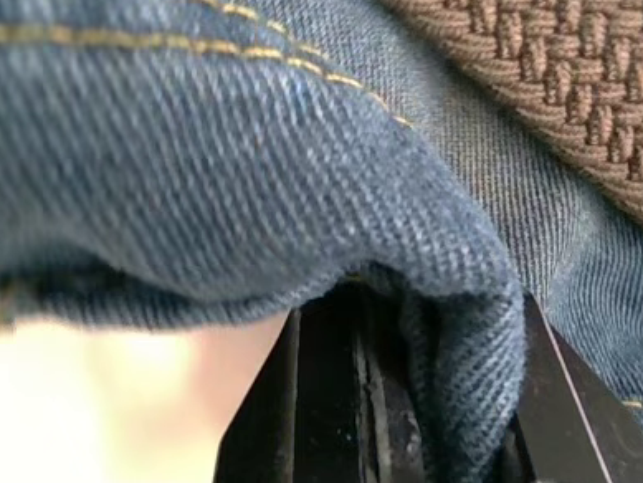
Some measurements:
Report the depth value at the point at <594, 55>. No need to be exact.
74 mm
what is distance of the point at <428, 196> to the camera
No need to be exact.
61 mm
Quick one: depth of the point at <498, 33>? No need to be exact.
74 mm
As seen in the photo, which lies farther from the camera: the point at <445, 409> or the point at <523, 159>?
the point at <523, 159>
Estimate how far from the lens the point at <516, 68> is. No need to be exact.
76 mm
